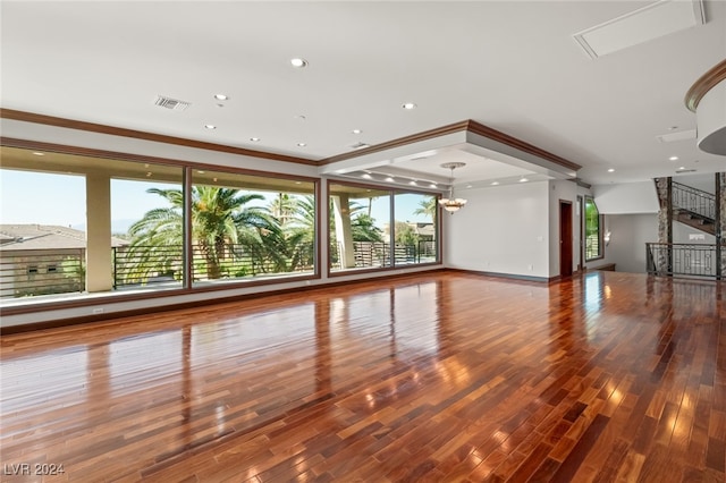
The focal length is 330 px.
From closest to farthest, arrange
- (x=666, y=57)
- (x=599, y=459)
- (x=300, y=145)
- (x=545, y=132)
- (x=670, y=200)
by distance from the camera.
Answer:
(x=599, y=459) < (x=666, y=57) < (x=545, y=132) < (x=300, y=145) < (x=670, y=200)

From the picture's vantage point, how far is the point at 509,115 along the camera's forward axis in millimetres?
4473

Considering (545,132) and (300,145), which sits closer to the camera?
(545,132)

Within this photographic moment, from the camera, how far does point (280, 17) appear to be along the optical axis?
8.09 ft

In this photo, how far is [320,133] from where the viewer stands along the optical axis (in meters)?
5.41

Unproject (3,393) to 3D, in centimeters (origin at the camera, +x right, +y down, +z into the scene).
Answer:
(-304, 129, 281)

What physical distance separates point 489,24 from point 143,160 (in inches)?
216

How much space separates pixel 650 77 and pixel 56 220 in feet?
27.1

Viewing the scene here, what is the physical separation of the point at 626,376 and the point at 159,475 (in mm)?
3724

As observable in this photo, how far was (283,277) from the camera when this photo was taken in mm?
7344

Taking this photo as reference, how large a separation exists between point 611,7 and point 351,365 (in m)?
3.59

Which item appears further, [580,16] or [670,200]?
[670,200]

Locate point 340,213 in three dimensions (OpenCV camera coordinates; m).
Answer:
(-0.59, -0.74, 8.84)

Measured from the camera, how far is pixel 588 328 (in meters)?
4.55

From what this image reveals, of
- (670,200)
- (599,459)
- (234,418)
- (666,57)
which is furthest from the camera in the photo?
(670,200)

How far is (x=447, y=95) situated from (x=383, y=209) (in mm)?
5843

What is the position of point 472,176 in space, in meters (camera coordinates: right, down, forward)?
(3.08, -1.83, 9.35)

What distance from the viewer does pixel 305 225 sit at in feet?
26.5

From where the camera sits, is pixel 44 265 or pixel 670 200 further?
pixel 670 200

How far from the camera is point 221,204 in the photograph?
23.5 feet

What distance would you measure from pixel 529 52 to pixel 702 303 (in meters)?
6.20

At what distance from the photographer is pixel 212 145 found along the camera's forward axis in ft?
20.1

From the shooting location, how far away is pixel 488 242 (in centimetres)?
998
